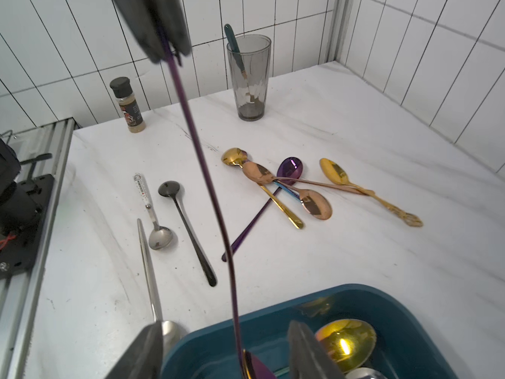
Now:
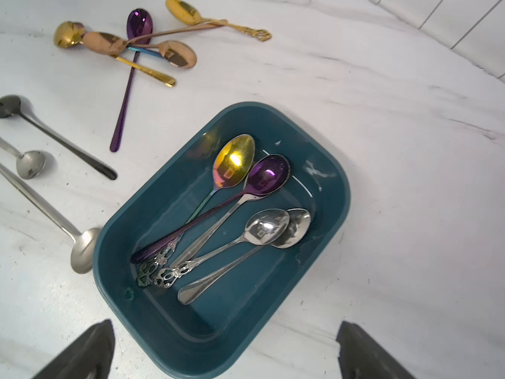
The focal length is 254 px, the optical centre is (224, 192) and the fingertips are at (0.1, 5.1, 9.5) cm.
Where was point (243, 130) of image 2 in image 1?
[364, 314]
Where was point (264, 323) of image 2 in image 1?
out of view
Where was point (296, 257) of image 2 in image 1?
out of view
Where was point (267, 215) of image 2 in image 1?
out of view
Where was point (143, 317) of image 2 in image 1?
out of view
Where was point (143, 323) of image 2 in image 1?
out of view
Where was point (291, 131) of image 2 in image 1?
[425, 350]
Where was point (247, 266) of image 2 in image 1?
out of view
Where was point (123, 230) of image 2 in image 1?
[199, 348]
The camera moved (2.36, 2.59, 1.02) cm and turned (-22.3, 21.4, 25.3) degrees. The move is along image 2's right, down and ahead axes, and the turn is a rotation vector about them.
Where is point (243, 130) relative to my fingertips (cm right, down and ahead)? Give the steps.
Match in image 1: (364, 314)
Lens distortion: small, but non-square pixels can throw off triangulation
Depth by eye ≈ 30.6 cm
Right of the camera ≈ 2.3 cm
Down from the camera ≈ -7.0 cm
Offset = (right, down, depth) - fingertips = (2.3, -7.0, 30.6) - (0.1, 5.1, 9.5) = (2.2, -12.1, 21.1) cm
Would the fingertips close on that exact spot? no
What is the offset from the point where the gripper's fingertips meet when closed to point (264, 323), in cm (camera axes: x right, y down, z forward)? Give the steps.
Match in image 1: out of view, so can't triangulate
Depth by eye ≈ 21.9 cm
Right of the camera ≈ 3.4 cm
Down from the camera ≈ 10.5 cm
Offset = (right, down, depth) - fingertips = (3.4, 10.5, 21.9) - (0.1, 5.1, 9.5) = (3.3, 5.4, 12.4) cm
Would the fingertips close on that exact spot? no
